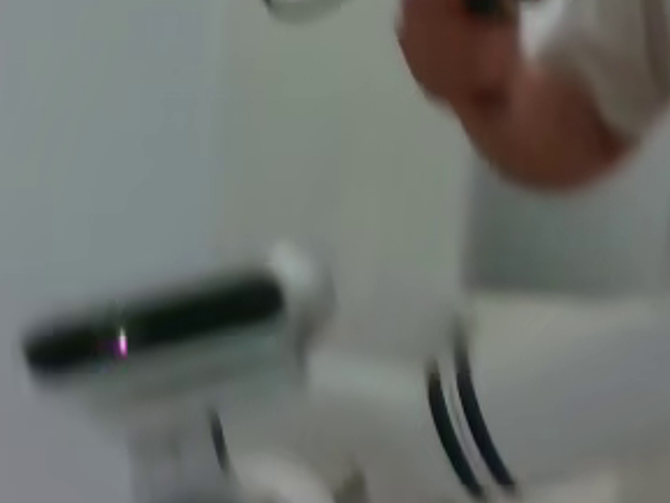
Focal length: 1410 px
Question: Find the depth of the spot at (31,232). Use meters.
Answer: 0.767 m

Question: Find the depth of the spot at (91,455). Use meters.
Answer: 0.769 m

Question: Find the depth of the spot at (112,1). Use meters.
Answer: 0.778 m

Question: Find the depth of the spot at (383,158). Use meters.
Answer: 1.862 m

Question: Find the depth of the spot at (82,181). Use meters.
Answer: 0.772 m

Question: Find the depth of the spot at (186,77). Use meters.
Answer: 0.783 m

